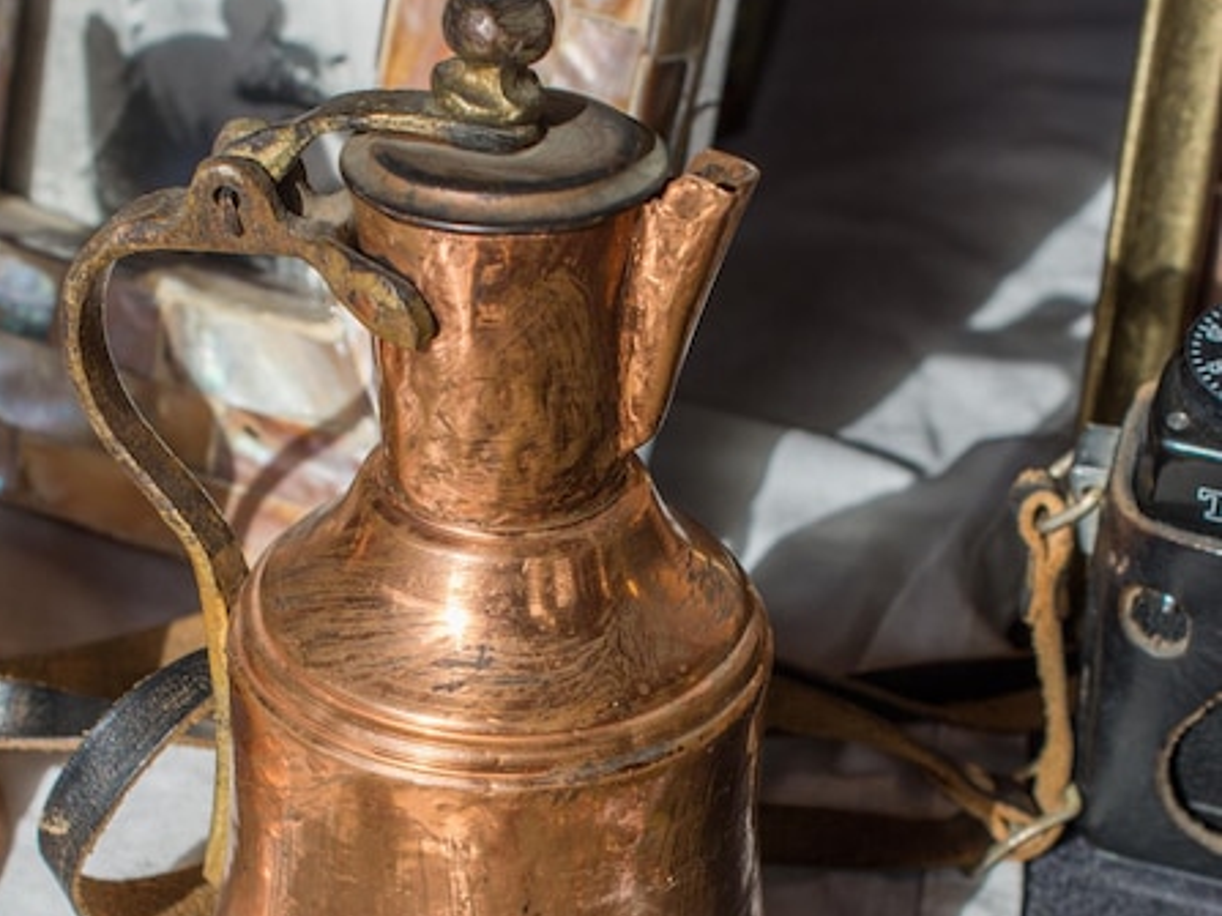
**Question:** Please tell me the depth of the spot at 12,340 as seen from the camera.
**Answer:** Approx. 852 millimeters

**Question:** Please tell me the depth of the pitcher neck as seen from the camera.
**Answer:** Approx. 599 millimeters

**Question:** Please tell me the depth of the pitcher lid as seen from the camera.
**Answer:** Approx. 589 millimeters

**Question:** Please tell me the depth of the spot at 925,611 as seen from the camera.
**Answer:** Approx. 859 millimeters

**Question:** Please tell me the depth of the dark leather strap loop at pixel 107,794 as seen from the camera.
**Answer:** Approx. 666 millimeters

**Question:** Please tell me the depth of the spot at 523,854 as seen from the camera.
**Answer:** Approx. 621 millimeters

